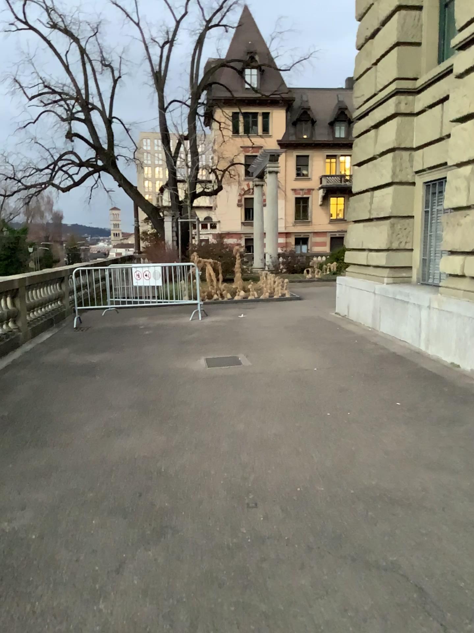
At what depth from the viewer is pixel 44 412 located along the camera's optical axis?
4.70 metres

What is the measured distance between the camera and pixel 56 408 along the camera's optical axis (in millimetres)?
4820

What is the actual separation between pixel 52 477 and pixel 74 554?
3.10 ft

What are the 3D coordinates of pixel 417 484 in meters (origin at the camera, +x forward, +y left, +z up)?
(3.10, -1.08, -1.04)

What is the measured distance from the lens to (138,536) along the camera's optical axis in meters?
2.68

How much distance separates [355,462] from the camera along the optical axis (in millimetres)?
3436

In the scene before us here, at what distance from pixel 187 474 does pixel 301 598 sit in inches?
52.0

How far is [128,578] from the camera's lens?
2.35 metres

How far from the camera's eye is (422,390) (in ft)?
15.9

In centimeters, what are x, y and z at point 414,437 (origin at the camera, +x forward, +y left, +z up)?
(379, -130, -93)

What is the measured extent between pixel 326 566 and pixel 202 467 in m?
1.25

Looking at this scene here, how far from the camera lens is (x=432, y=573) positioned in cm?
230

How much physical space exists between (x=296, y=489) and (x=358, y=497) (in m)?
0.36

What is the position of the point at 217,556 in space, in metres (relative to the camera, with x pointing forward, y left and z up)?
(2.49, 0.09, -1.17)

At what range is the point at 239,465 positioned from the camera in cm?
347

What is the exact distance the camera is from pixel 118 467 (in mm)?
3496
